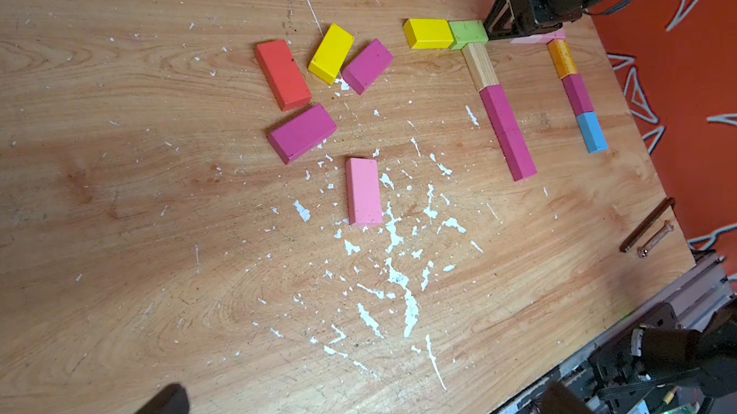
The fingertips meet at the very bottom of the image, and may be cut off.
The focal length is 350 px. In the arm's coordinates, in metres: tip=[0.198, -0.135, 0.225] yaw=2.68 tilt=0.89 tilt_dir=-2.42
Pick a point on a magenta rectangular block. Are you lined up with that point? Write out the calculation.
Magenta rectangular block: pixel (311, 128)
Spot straight below the gripper: (250, 355)
Offset right in the image ≈ 0.033 m
Offset up in the image ≈ 0.184 m
Image right, in the arm's axes = (cos(yaw), sin(yaw)) = (cos(2.68), sin(2.68)) = (-0.895, 0.445)
Image up, in the arm's axes = (-sin(yaw), cos(yaw)) = (-0.445, -0.895)
Move = offset right × image right + offset up × image up = 0.033 × (-0.895, 0.445) + 0.184 × (-0.445, -0.895) = (-0.111, -0.150) m
Goal = tip + move = (0.198, -0.135) + (-0.111, -0.150) = (0.087, -0.285) m
Length of the move = √((-0.111)² + (-0.150)²) = 0.187 m
Lined up (within 0.02 m)? 0.187 ≥ 0.02, so no
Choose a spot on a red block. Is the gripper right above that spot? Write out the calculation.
Red block: pixel (276, 60)
Spot straight below the gripper: (250, 355)
Offset right in the image ≈ -0.004 m
Offset up in the image ≈ 0.242 m
Image right, in the arm's axes = (cos(yaw), sin(yaw)) = (cos(2.68), sin(2.68)) = (-0.895, 0.445)
Image up, in the arm's axes = (-sin(yaw), cos(yaw)) = (-0.445, -0.895)
Move = offset right × image right + offset up × image up = -0.004 × (-0.895, 0.445) + 0.242 × (-0.445, -0.895) = (-0.104, -0.218) m
Goal = tip + move = (0.198, -0.135) + (-0.104, -0.218) = (0.094, -0.353) m
Length of the move = √((-0.104)² + (-0.218)²) = 0.242 m
Lined up (within 0.02 m)? 0.242 ≥ 0.02, so no
